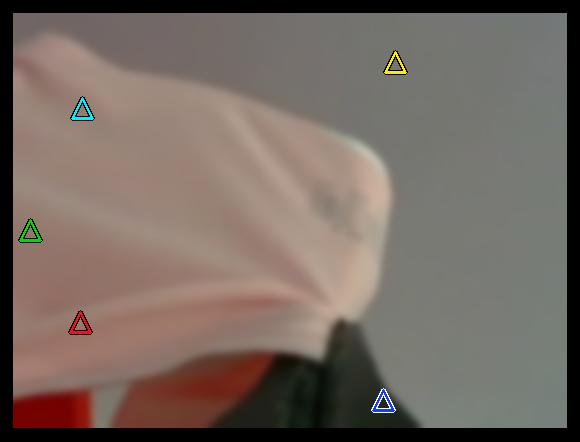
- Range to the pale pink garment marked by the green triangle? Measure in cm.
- 15.8 cm
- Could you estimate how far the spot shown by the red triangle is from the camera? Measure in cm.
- 15.2 cm
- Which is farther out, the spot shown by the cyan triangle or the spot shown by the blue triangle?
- the spot shown by the cyan triangle
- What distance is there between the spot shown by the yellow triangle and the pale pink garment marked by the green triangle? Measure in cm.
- 29.7 cm
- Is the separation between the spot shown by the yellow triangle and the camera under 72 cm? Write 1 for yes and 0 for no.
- 1
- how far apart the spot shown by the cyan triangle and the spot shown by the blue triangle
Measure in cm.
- 9.8 cm
